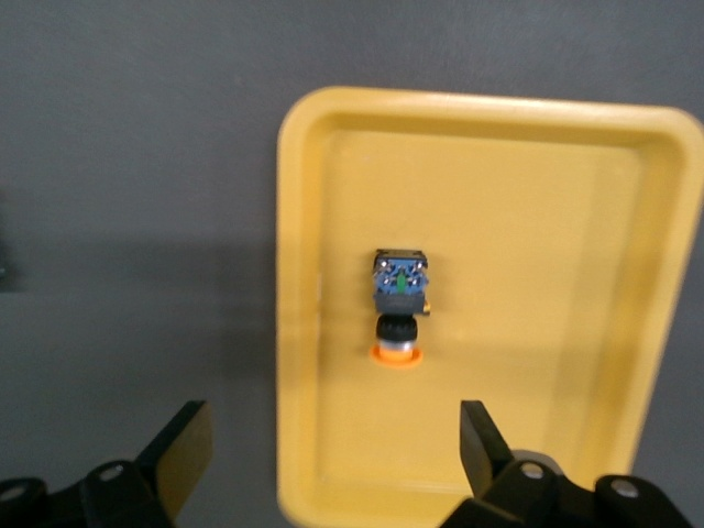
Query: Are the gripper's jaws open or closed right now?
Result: The gripper is open, with its two jaws spread apart.
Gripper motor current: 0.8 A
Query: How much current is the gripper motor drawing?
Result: The gripper motor is drawing 0.8 A.
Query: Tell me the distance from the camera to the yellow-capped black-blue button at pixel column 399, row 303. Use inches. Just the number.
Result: 11.1
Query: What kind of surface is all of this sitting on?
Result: It's sitting on a plain, dark grey surface.
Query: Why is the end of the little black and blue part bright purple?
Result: It's actually orange, not purple.
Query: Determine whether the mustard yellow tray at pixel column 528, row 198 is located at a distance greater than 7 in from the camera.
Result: yes
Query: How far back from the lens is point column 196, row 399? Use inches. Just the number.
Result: 13.6
